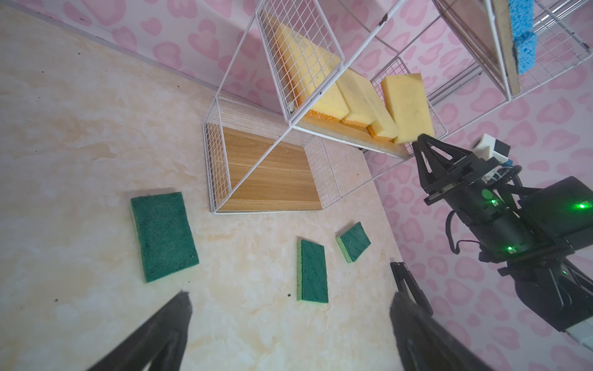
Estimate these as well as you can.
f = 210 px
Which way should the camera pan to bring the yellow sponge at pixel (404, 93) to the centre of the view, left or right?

right

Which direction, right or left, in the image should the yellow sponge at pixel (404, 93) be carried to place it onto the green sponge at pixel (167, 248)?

left

